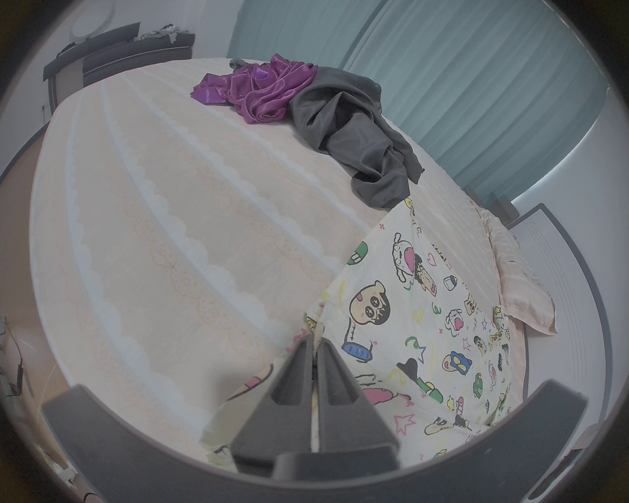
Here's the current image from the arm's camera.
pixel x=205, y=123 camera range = 18.3 centimetres
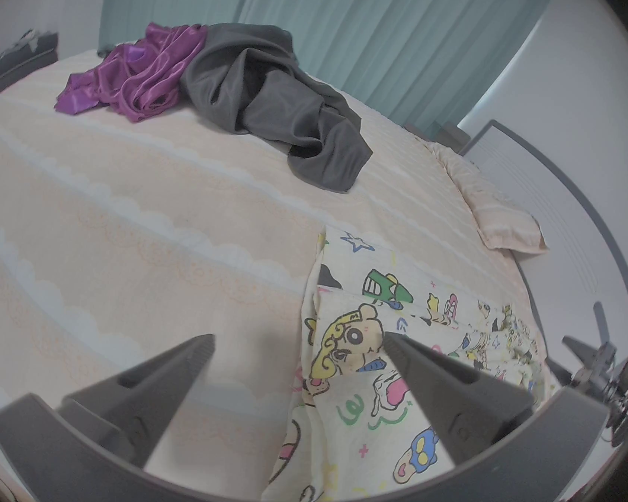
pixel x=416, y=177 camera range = 42.2 centimetres
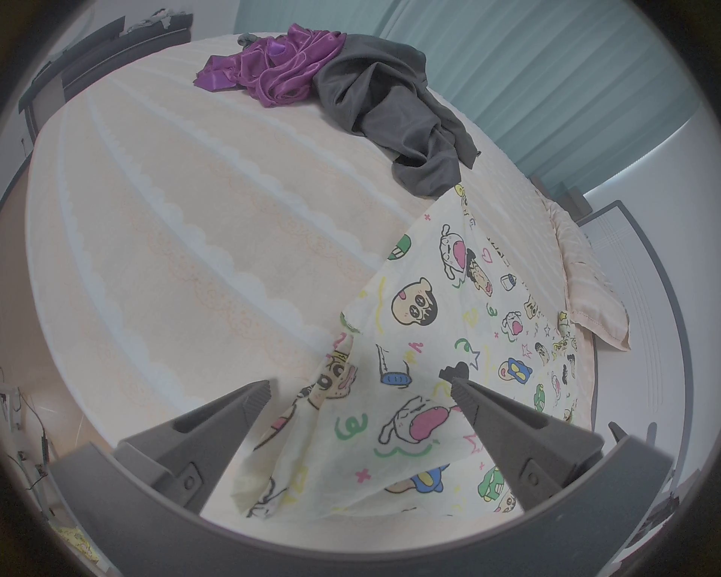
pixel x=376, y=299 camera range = 13.9 centimetres
